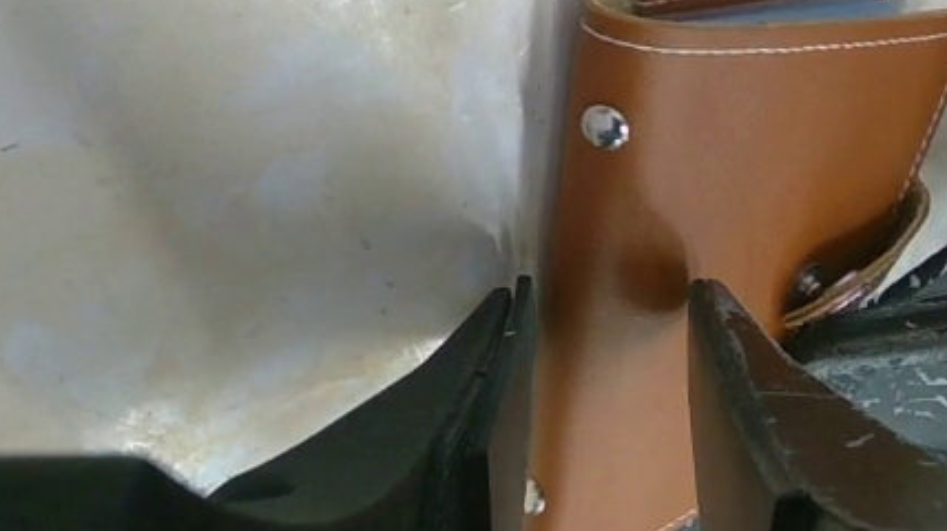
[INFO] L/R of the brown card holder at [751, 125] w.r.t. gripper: Right.
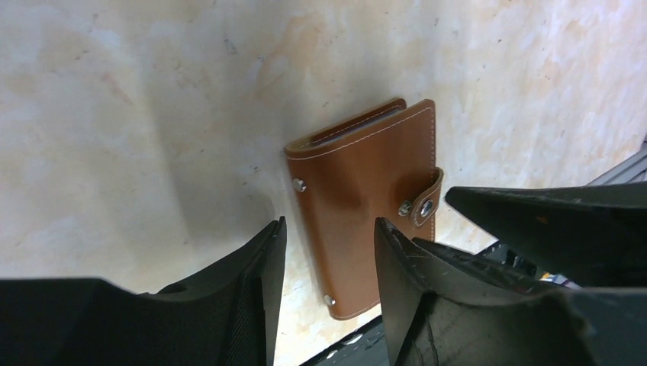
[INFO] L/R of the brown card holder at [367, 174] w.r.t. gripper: Right.
